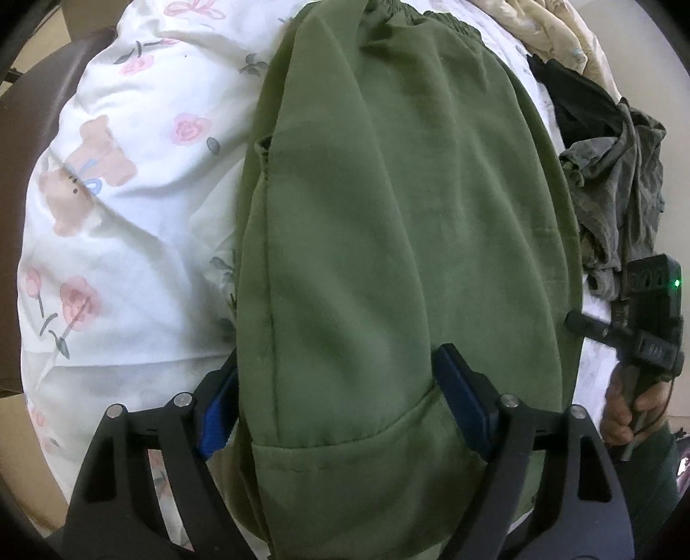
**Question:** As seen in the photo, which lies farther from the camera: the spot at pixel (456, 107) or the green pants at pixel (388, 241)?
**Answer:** the spot at pixel (456, 107)

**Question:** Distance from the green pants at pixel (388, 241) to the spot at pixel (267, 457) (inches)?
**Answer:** 3.4 inches

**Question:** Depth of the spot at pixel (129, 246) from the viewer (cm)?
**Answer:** 8.1 centimetres

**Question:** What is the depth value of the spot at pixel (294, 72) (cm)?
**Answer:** 8.7 centimetres

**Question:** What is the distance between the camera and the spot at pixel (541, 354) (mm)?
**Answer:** 128 millimetres

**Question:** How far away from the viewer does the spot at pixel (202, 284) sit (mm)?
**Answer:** 95 millimetres

